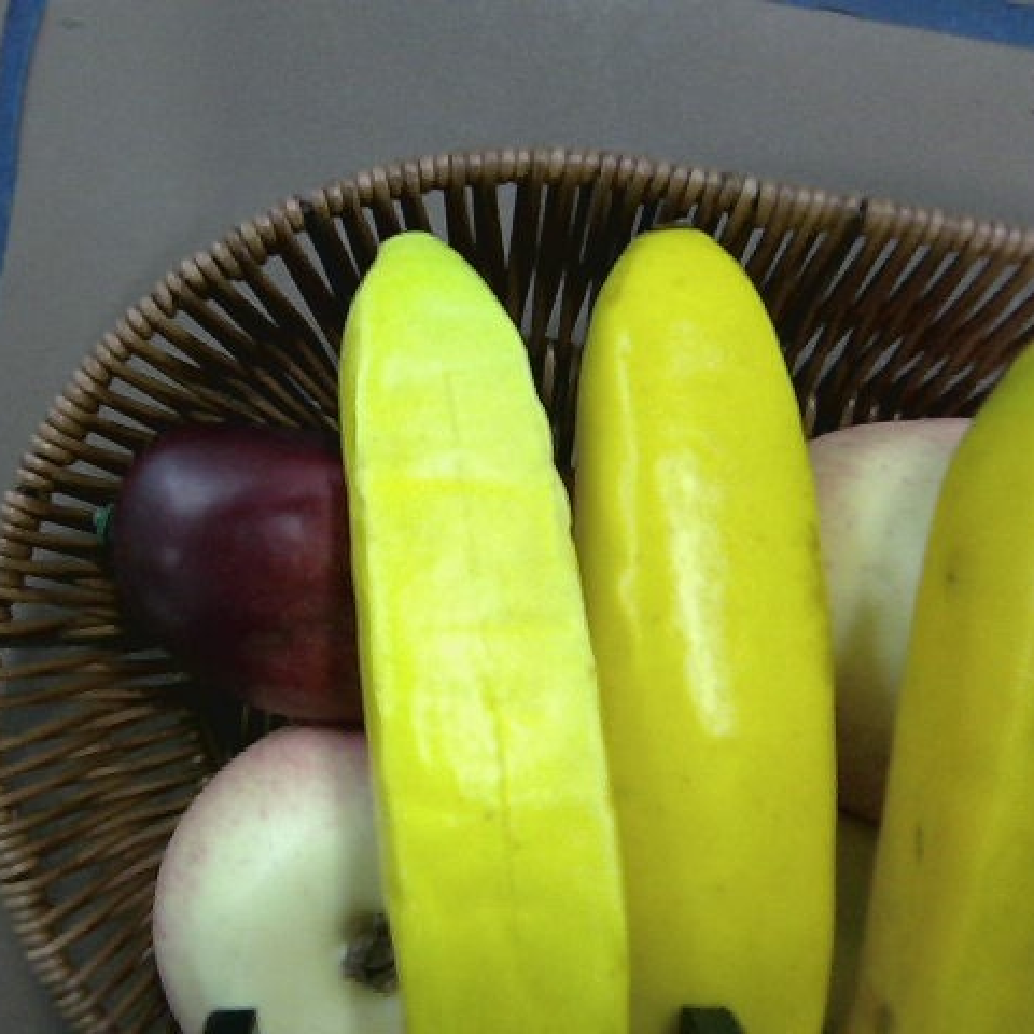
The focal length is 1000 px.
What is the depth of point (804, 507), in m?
0.157
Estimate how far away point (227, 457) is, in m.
0.191
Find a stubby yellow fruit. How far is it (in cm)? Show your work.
Position in the image: (481, 690)
Edge pixels: (360, 650), (585, 625)
Apparent span = √((585 - 360)² + (650 - 625)²) = 226 px
Physical span ≈ 3.1 cm
Depth = focal length · physical span / apparent span = 1000 · 3.1 / 226 = 13.7 cm
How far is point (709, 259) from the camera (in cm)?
17.6
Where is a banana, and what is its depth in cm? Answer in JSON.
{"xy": [963, 925], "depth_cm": 12.9}
